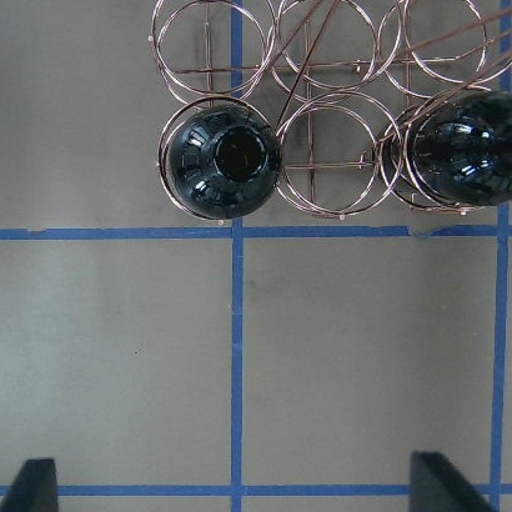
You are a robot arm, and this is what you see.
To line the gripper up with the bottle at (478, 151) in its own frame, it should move 160 mm to the right and 102 mm up.
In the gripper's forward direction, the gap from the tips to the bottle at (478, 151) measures 190 mm.
